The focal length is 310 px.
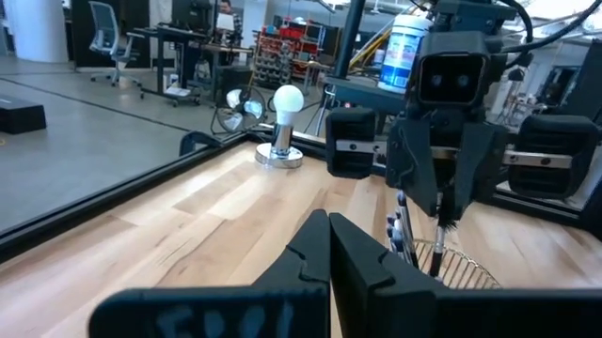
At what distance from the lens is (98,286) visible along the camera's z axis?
0.265 metres

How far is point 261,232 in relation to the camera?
38.6 centimetres

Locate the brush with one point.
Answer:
(442, 230)

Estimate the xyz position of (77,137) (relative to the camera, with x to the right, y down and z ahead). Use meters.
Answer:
(-1.890, -0.286, 2.519)

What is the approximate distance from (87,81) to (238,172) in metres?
4.882

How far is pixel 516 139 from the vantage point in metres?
0.228

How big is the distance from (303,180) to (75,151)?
8.040 ft

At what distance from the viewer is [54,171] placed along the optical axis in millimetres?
1977

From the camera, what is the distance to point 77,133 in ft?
8.528

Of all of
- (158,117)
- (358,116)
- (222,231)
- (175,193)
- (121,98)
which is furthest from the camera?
(121,98)

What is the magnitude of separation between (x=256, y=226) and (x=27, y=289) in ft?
0.731

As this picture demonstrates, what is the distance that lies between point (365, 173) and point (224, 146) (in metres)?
0.406

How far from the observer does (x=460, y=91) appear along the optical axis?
0.746ft

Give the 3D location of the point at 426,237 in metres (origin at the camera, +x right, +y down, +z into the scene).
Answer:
(0.180, 0.096, 0.446)

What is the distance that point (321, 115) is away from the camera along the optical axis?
3.672 feet

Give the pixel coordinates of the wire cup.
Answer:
(455, 270)

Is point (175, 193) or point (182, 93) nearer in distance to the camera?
point (175, 193)

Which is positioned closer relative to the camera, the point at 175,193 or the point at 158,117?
the point at 175,193

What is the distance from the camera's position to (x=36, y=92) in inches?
133.73
